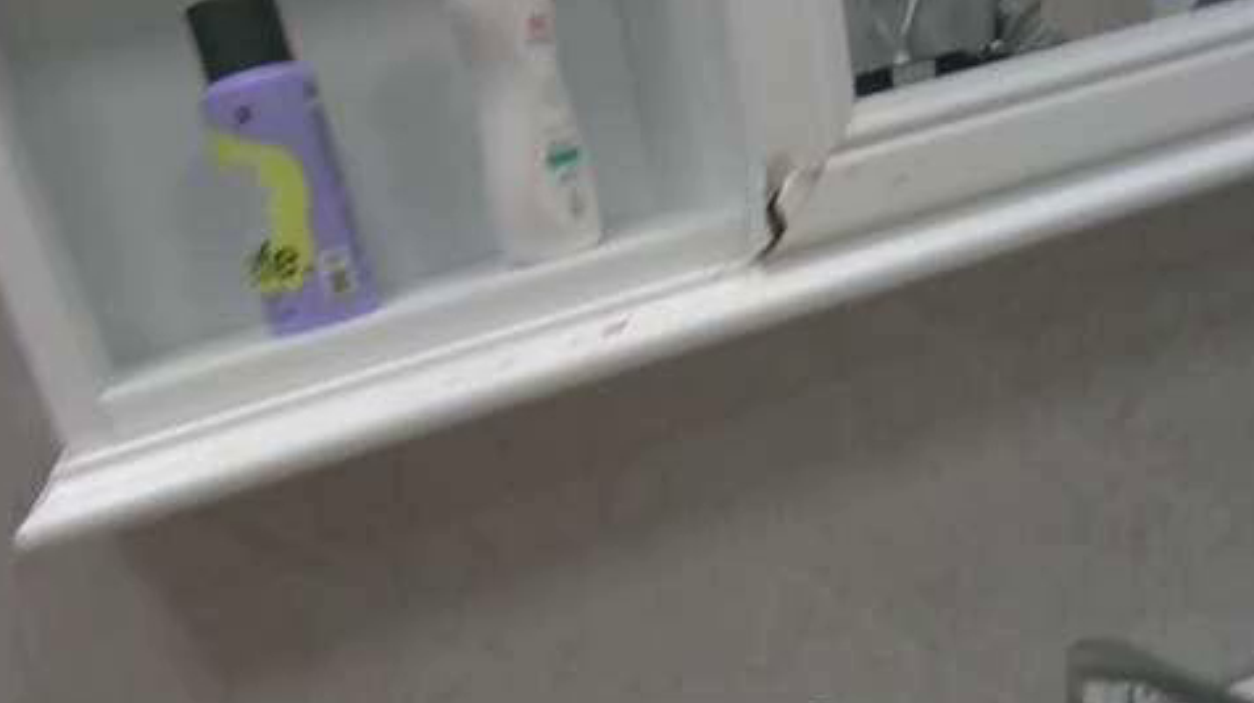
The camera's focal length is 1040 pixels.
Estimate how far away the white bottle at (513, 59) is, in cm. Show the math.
Physical size ≈ 3.5 cm
Endpoints: (469, 69), (556, 50)
Size in the image = √((556 - 469)² + (69 - 50)²) = 89 px
Depth = focal length × physical size / size in the image = 1040 × 3.5 / 89 = 40.9 cm
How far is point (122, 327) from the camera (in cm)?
44.5
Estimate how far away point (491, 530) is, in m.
0.53
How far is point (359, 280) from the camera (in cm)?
40.1
